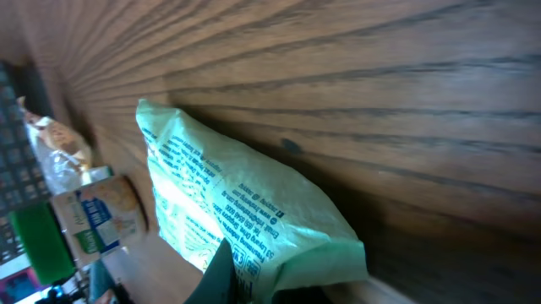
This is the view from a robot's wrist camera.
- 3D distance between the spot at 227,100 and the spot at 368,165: 2.4 inches.
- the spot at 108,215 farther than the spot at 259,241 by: 6.1 inches.
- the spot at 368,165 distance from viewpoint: 2.9 inches.
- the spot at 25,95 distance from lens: 18.9 inches.
